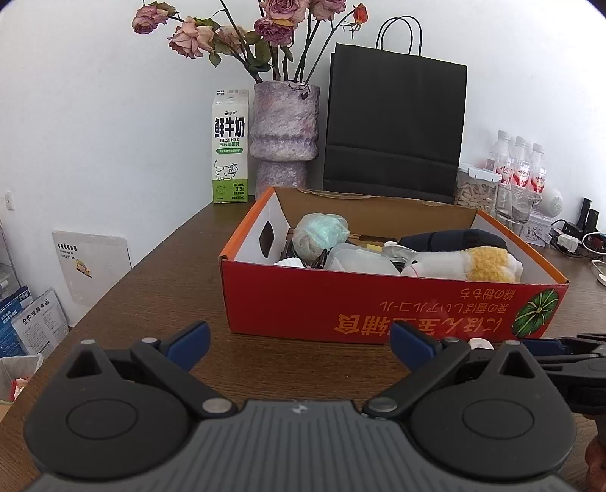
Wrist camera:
Checking point x=334, y=94 against the box @ x=379, y=298, the one with less depth is the box @ x=379, y=298.
Given point x=136, y=291 and the milk carton @ x=230, y=147, the farther one from the lens is the milk carton @ x=230, y=147.
From where the picture was taken, the black paper bag @ x=393, y=125 is about 44.0 centimeters away.
From the viewpoint of this photo, point x=427, y=66 is 38.4 centimeters away.
